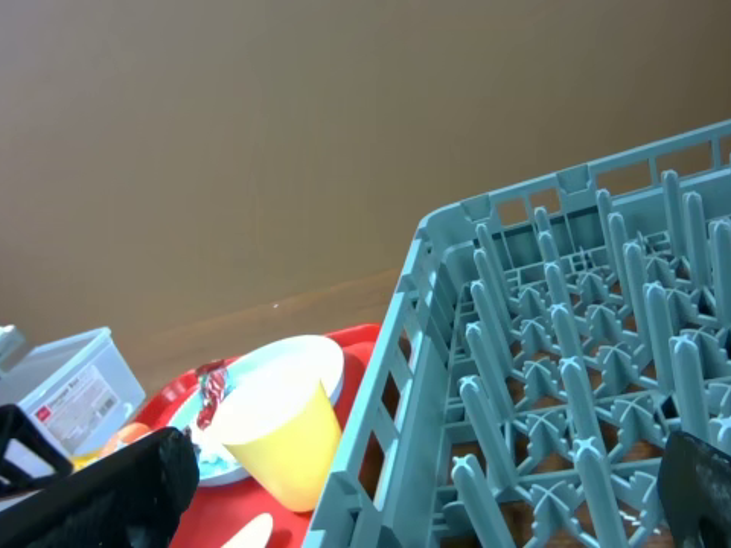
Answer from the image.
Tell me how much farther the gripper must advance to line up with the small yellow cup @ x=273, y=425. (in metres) 0.160 m ahead.
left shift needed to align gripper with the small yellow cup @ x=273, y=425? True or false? True.
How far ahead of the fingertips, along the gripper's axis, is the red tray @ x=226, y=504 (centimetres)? About 18.7 cm, forward only.
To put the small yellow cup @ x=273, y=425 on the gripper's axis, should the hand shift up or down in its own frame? It's down in the gripper's frame.
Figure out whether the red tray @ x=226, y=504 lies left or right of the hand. My answer: left.
